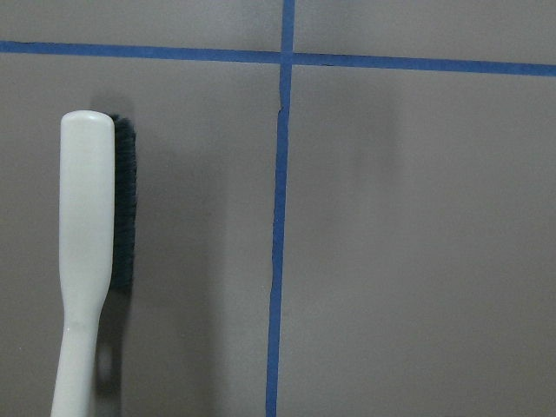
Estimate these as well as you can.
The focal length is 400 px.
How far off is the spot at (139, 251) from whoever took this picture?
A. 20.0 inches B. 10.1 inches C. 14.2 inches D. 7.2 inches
C
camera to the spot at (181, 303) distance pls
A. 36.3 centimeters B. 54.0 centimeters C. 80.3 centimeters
A
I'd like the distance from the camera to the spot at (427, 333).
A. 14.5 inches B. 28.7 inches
A
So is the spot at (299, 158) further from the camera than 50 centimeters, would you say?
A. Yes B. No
B
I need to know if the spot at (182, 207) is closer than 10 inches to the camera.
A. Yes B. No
B
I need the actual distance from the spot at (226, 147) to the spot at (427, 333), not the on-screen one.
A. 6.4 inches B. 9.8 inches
B
